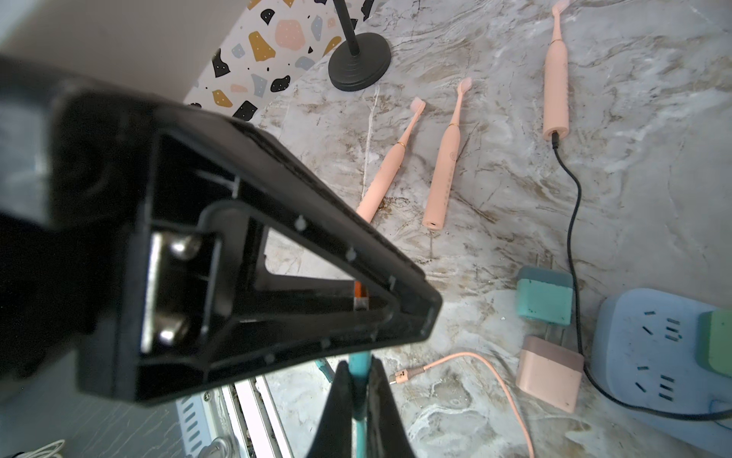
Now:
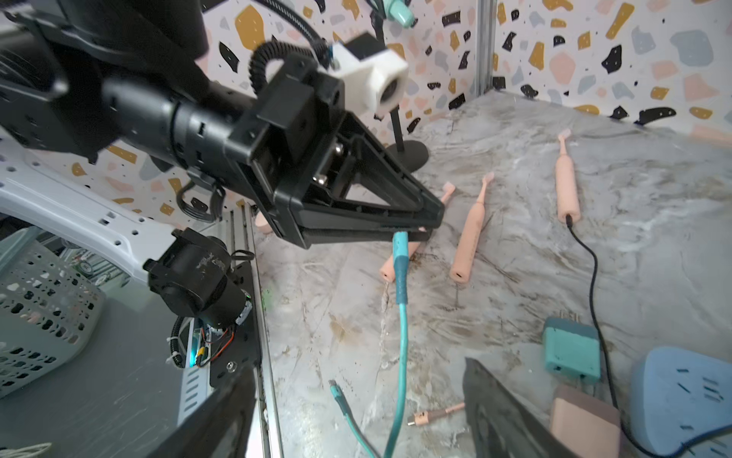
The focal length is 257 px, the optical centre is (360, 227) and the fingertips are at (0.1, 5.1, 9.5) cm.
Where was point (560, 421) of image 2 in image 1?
[529, 372]
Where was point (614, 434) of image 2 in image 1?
[576, 379]
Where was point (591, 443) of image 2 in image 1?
[554, 389]
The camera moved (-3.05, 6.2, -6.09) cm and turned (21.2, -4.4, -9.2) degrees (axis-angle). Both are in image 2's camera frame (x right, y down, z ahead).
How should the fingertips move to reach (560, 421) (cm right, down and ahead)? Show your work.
Match in image 1: (529, 372)
Lens distortion: small
With the camera's turn undone = (529, 372) rotated by (-21.2, 4.4, 9.2) degrees = (592, 607)
Parallax in y = 607 - 421 = 186 px
Pixels from centre = 607 - 227 = 380 px
Depth = (focal length * move down - pixels from centre * move ahead) / parallax = (257 * 6.2 - 380 * (-6.09)) / 186 = (1593.4 - (-2314.2)) / 186 = 3907.6 / 186 = 21.0 cm
Right of the camera ~ 16.4 cm
Down from the camera ~ 14.8 cm
Offset = (right, down, depth) - fingertips = (16.4, 14.8, 21.0) - (0.1, 5.1, 9.5) = (16.3, 9.7, 11.5) cm
Between the fingers? no
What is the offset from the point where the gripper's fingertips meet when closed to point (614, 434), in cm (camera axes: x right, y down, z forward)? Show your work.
Match in image 1: (576, 379)
Lens distortion: small
With the camera's turn undone = (576, 379) rotated by (-21.2, 4.4, 9.2) degrees = (673, 645)
Parallax in y = 645 - 434 = 211 px
Pixels from centre = 645 - 227 = 418 px
Depth = (focal length * move down - pixels from centre * move ahead) / parallax = (257 * 6.2 - 418 * (-6.09)) / 211 = (1593.4 - (-2545.62)) / 211 = 4139.02 / 211 = 19.6 cm
Right of the camera ~ 19.4 cm
Down from the camera ~ 14.7 cm
Offset = (right, down, depth) - fingertips = (19.4, 14.7, 19.6) - (0.1, 5.1, 9.5) = (19.3, 9.6, 10.1) cm
Between the fingers? no
